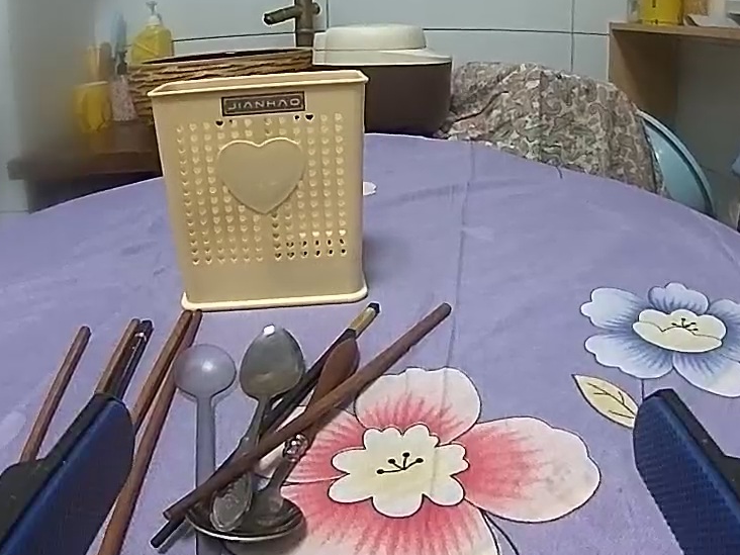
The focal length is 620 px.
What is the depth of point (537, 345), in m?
0.372
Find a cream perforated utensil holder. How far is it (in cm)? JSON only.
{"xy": [259, 158], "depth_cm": 39.5}
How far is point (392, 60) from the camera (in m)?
0.961
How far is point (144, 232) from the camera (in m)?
0.581
